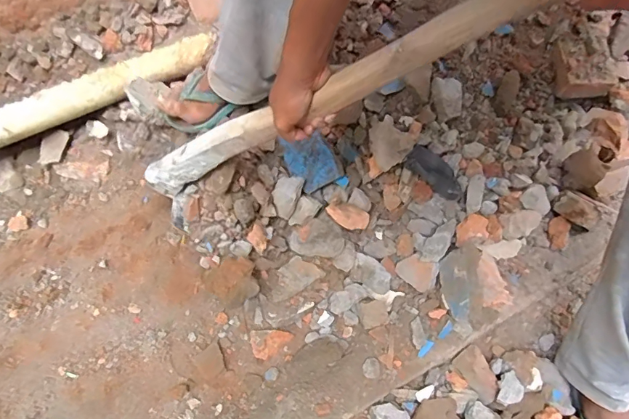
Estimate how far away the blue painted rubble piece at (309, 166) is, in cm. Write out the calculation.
Opposite edges: (280, 139), (308, 194)
Real span ≈ 11.7 cm
Apparent span = √((308 - 280)² + (194 - 139)²) = 62 px
Focal length ≈ 440 px
Distance = focal length · real span / apparent span = 440 · 11.7 / 62 = 83.0 cm
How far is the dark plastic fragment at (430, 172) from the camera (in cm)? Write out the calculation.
Opposite edges: (411, 150), (461, 197)
Real span ≈ 12.6 cm
Apparent span = √((461 - 411)² + (197 - 150)²) = 69 px
Distance = focal length · real span / apparent span = 440 · 12.6 / 69 = 80.3 cm
